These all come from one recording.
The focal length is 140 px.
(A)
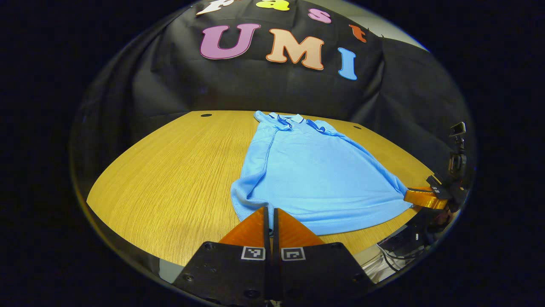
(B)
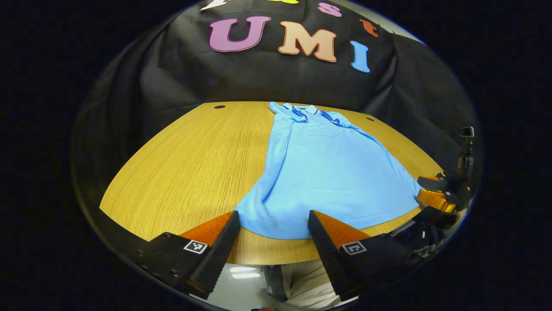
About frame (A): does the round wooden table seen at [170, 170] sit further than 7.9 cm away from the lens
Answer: Yes
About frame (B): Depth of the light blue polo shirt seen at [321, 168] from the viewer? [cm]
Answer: 23.2
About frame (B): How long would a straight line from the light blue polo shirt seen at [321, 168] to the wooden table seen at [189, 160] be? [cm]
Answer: 24.4
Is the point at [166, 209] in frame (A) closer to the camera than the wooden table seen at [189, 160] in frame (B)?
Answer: Yes
